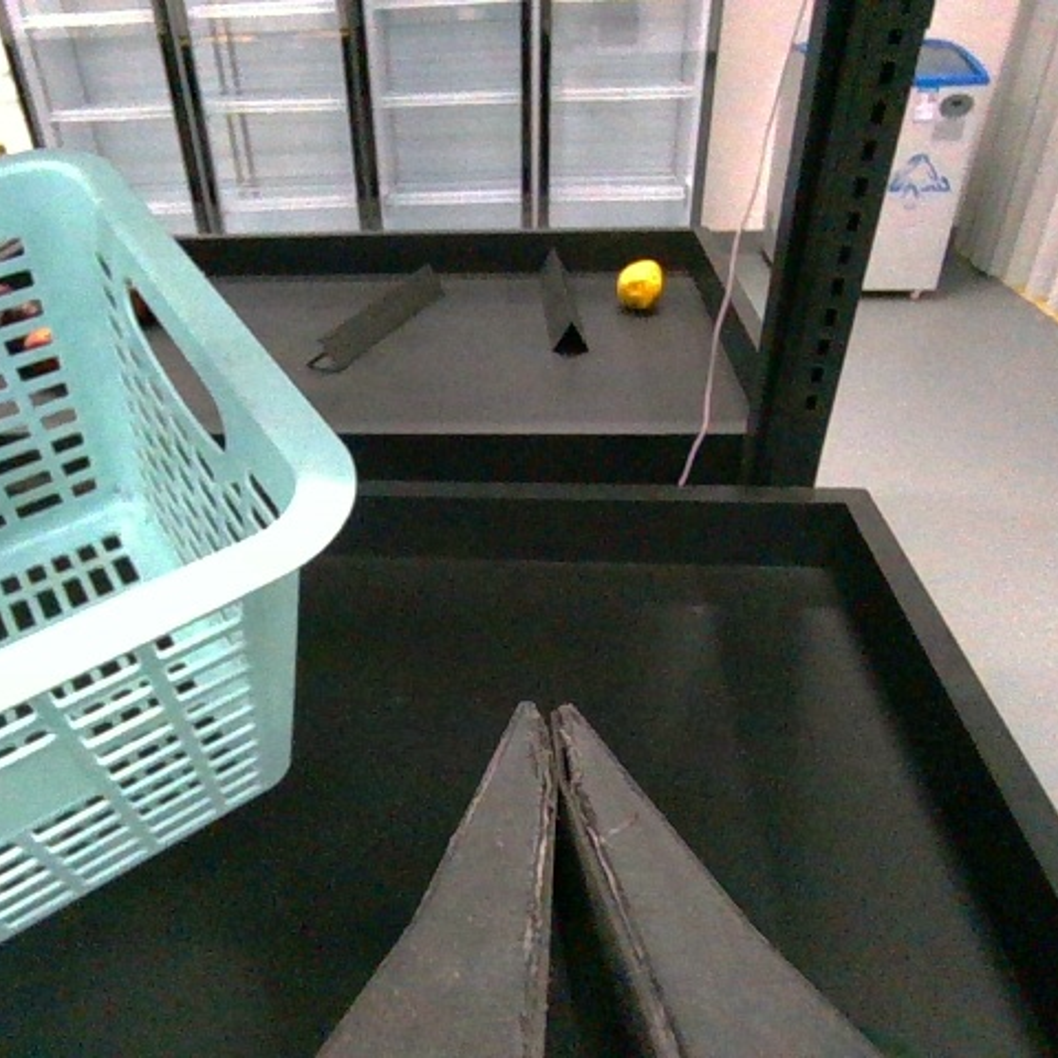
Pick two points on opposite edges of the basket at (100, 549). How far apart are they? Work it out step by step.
Physical size ≈ 31.4 cm
Opposite edges: (62, 155), (62, 907)
Size in pixels = 907 - 155 = 752 px
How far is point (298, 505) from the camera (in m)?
0.24
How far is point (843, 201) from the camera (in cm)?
64.2
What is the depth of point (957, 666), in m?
0.60
